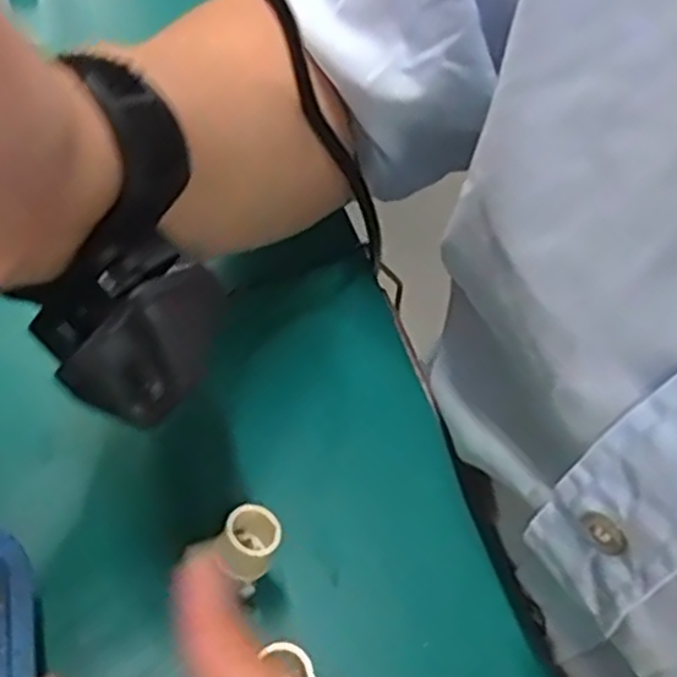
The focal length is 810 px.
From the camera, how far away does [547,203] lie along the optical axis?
0.226 meters

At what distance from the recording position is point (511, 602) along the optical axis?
31.4cm

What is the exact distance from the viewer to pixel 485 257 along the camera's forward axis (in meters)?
0.255

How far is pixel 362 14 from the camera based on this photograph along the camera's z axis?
299 mm

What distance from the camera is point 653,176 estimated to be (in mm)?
206

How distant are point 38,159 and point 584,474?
0.499 ft

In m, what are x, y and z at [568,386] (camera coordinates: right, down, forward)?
(0.057, 0.012, 0.220)

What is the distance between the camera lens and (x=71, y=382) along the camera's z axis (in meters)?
0.189

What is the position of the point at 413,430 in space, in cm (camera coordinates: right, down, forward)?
(2.9, 4.0, 35.7)

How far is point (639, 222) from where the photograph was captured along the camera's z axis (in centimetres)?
20.7

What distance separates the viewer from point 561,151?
0.225 m

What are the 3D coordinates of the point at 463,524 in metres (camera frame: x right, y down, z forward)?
(0.046, 0.074, 0.331)

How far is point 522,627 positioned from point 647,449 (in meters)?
0.134

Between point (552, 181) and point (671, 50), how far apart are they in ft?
0.129

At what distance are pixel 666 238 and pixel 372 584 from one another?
180mm

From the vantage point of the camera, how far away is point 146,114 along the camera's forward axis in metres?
0.198

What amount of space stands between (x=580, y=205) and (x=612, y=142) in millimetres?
16
